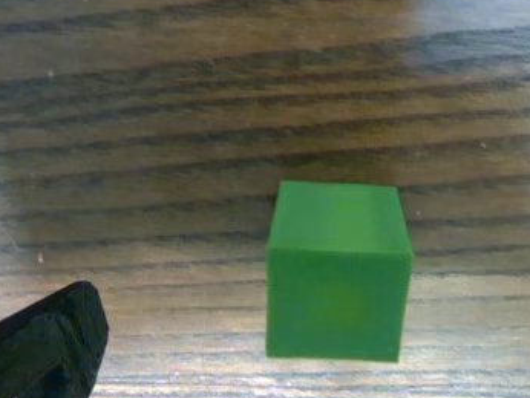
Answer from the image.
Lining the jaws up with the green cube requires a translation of 0.1 cm right and 1.9 cm up.
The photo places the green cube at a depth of 8.7 cm.
